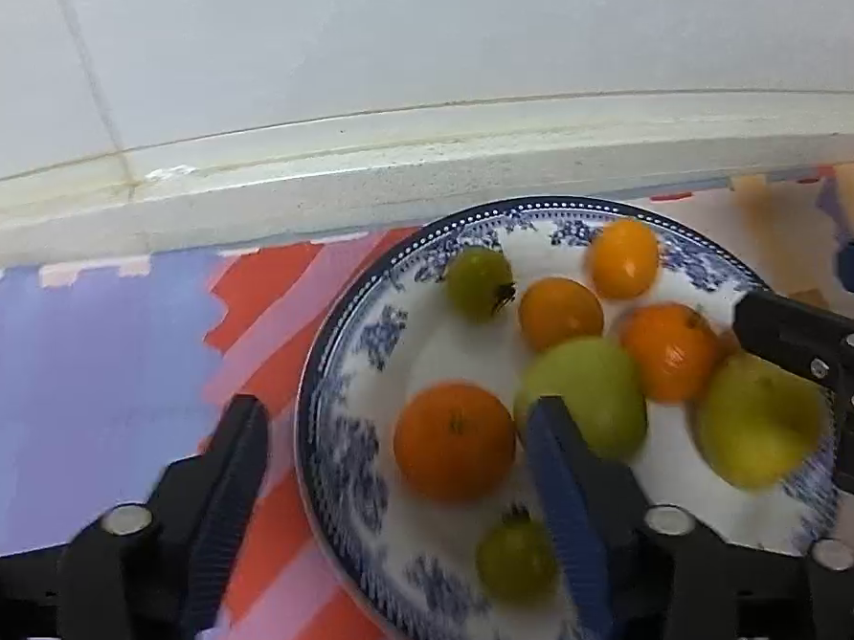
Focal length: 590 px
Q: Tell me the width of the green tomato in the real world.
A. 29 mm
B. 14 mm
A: A.
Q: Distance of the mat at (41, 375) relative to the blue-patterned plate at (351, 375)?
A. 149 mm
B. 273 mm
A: A.
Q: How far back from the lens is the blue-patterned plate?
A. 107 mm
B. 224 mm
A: B.
